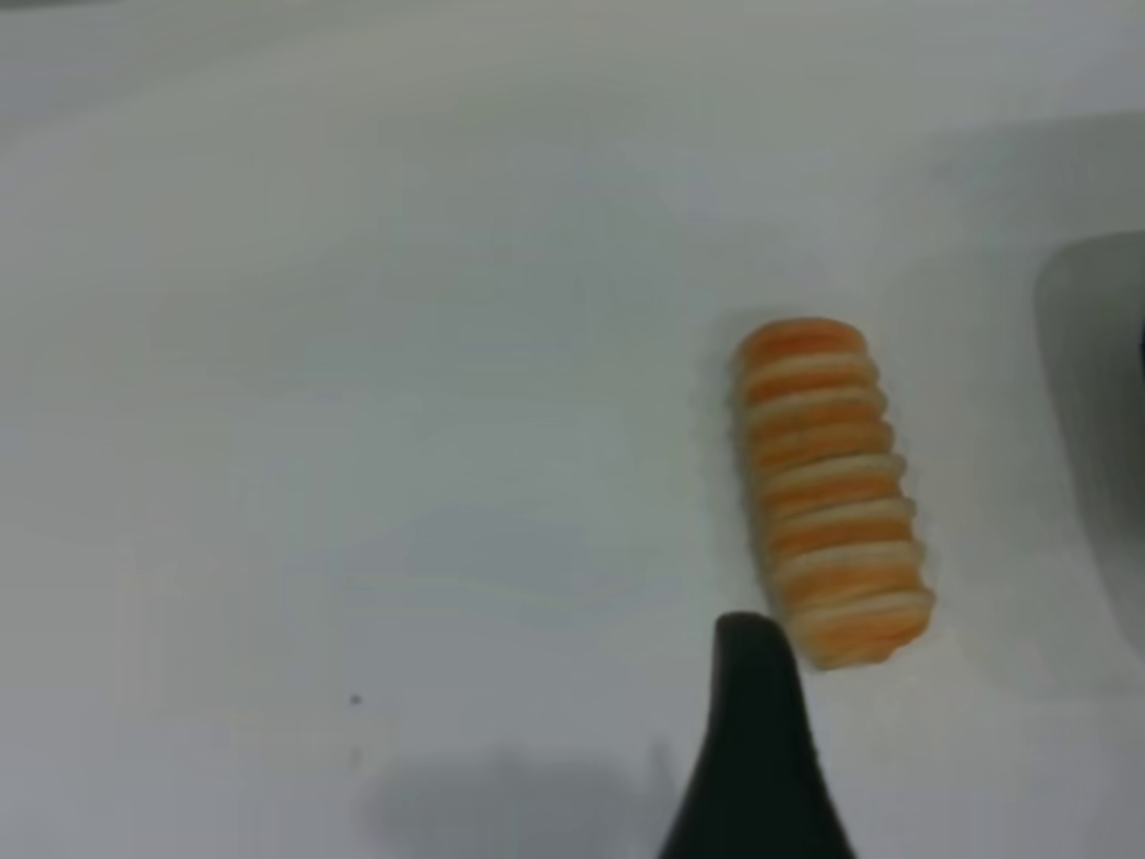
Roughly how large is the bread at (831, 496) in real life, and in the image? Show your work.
Real size ~ 14.7 cm
Edge pixels: (794, 319), (866, 660)
Apparent size = sqrt((866 - 794)**2 + (660 - 319)**2) = 349 px
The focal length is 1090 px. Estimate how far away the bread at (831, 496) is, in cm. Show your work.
Depth = focal length * real size / apparent size = 1090 * 14.7 / 349 = 45.9 cm
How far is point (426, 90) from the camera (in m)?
0.567
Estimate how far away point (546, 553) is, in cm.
47.9
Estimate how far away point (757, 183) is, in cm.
54.5
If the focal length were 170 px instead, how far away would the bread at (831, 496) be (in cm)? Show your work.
Depth = focal length * real size / apparent size = 170 * 14.7 / 349 = 7.2 cm
